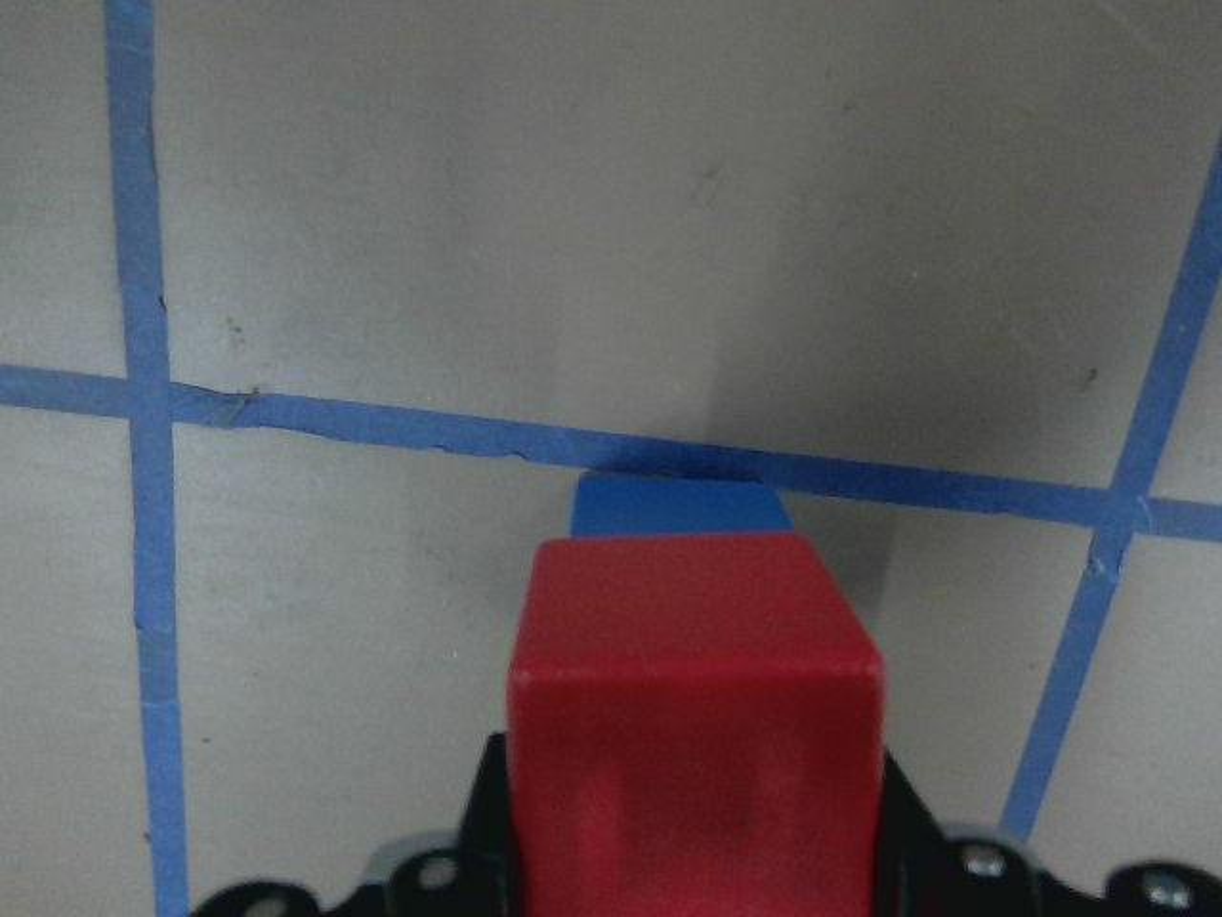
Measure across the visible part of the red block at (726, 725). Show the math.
Physical size ≈ 5.1 cm
Edges: (510, 725), (881, 725)
Apparent size = 881 − 510 = 371 px
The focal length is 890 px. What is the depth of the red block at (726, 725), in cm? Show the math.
Distance from the camera = focal length × physical size ÷ apparent size = 890 × 5.1 ÷ 371 = 12.2 cm
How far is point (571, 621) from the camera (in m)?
0.133
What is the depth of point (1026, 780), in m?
0.246
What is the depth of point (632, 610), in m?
0.136
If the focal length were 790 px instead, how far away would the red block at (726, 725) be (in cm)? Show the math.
Distance from the camera = focal length × physical size ÷ apparent size = 790 × 5.1 ÷ 371 = 10.9 cm
